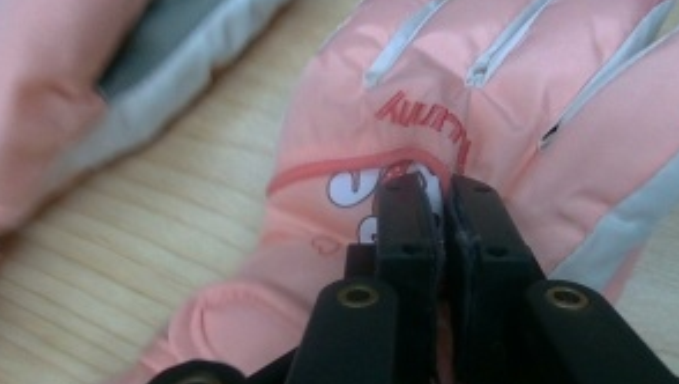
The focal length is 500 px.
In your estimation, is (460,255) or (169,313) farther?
(169,313)

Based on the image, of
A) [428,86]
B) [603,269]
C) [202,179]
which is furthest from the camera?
[202,179]

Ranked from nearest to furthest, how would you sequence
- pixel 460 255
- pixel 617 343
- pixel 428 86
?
1. pixel 617 343
2. pixel 460 255
3. pixel 428 86

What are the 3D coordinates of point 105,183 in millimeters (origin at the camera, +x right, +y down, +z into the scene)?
(-70, -2, 157)

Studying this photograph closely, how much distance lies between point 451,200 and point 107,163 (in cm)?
11.2

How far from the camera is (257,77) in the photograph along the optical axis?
0.171 m

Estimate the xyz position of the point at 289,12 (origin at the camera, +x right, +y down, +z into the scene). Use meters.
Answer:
(-0.017, -0.064, 0.183)

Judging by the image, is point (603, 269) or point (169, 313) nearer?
point (603, 269)

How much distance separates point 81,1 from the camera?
12.9cm

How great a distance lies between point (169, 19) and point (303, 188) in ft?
0.220

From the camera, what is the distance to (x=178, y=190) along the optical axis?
15.5cm

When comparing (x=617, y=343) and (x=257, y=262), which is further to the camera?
(x=257, y=262)

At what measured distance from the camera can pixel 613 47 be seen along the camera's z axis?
119mm

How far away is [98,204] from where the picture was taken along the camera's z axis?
0.155m

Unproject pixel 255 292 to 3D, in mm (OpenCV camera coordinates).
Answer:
(-18, 22, 113)

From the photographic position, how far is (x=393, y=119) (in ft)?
0.420

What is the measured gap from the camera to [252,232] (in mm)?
145

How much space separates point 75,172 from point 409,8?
0.108 metres

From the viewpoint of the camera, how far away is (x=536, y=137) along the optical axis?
119 millimetres

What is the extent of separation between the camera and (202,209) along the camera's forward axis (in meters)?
0.152

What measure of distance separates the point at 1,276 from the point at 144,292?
0.041 metres

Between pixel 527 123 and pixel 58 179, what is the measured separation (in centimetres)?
12.6

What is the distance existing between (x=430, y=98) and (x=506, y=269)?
64 millimetres
